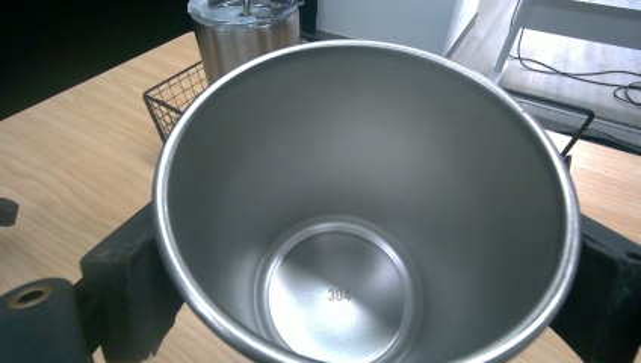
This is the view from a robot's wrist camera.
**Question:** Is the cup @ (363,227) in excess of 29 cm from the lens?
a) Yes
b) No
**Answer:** b

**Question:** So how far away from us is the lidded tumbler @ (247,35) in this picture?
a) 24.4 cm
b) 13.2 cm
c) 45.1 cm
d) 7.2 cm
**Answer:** a

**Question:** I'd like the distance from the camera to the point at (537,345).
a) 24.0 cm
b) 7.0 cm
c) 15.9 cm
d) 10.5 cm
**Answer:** a

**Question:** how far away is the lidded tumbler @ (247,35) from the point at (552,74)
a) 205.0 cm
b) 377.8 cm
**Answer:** a

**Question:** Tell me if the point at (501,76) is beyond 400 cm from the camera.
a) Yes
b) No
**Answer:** b

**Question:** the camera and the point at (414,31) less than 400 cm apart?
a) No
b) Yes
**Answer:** b

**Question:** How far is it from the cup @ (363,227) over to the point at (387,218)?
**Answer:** 1.0 cm

